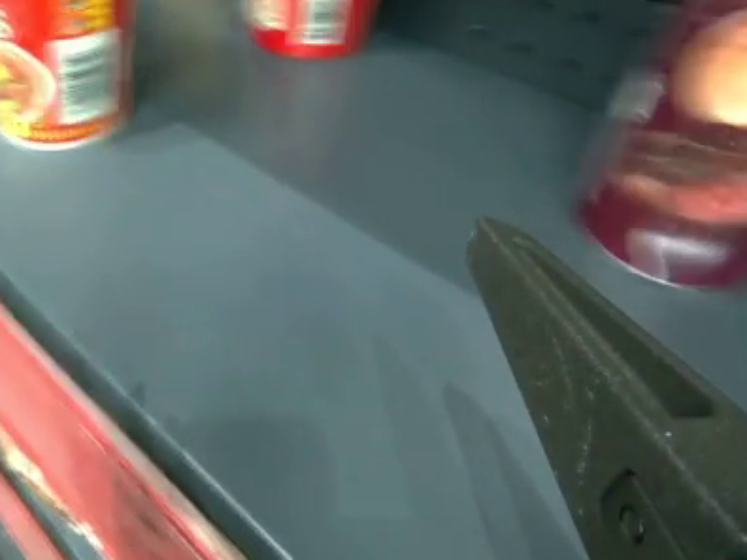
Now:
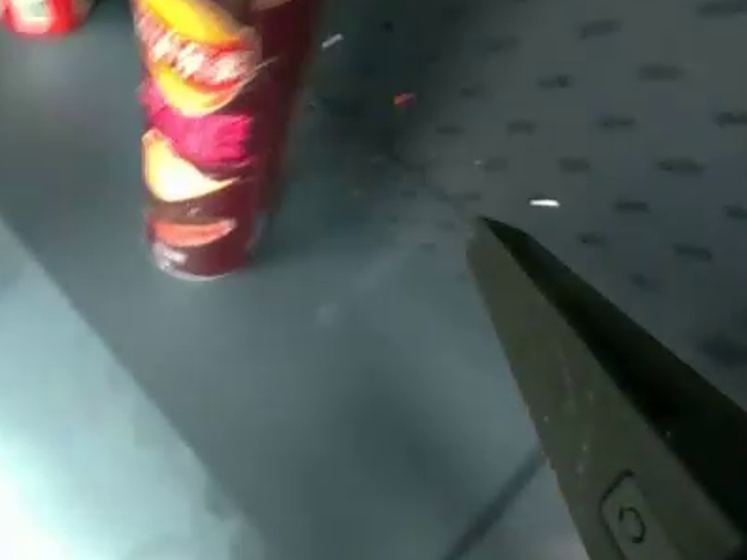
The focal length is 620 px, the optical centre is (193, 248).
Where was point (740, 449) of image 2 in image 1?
on the gripper
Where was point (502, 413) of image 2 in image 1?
out of view
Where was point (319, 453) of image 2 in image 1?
out of view
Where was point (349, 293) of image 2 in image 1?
out of view
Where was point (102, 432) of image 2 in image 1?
out of view
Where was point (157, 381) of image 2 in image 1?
out of view
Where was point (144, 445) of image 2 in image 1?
out of view
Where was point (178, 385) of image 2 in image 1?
out of view
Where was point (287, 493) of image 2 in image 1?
out of view
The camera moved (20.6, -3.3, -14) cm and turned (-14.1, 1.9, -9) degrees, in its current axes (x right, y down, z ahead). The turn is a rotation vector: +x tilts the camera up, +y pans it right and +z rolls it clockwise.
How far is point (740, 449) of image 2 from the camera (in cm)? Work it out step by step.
Match in image 1: it moves with the camera, so can't triangulate
Depth by eye ≈ 7.0 cm
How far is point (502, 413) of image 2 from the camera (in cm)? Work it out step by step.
Match in image 1: out of view, so can't triangulate
Depth by eye ≈ 32.0 cm
